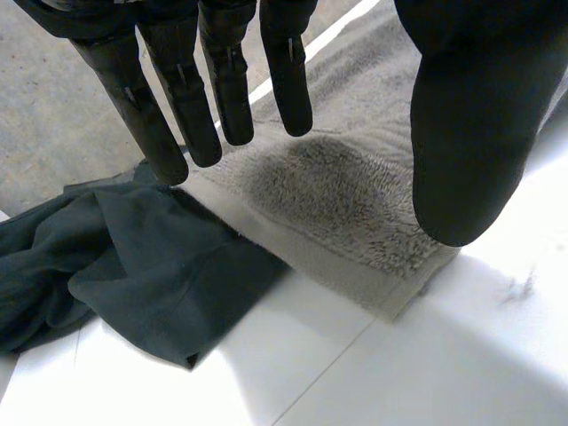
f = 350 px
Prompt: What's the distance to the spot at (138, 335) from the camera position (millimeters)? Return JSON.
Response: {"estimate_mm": 174}

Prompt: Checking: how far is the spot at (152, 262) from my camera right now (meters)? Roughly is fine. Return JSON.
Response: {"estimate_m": 0.20}

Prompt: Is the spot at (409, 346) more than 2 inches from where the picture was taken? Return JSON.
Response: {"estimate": true}

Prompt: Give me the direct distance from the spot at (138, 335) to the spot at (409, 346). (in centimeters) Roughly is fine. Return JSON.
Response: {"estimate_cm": 13}

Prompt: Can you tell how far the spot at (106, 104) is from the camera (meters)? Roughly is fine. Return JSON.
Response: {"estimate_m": 0.54}

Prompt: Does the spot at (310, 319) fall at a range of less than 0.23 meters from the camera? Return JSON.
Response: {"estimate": true}

